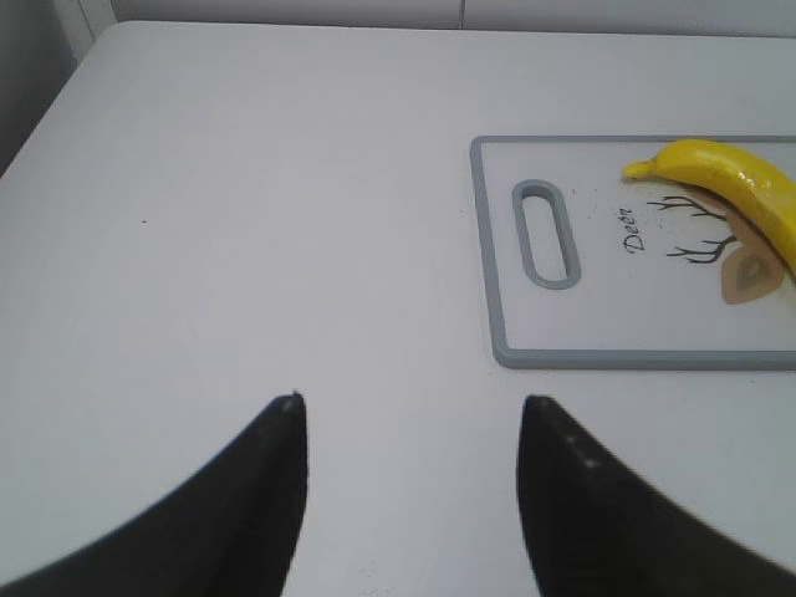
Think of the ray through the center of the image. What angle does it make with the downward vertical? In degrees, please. Roughly 38°
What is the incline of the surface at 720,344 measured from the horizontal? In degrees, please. Roughly 1°
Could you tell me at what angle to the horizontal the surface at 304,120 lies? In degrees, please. Roughly 0°
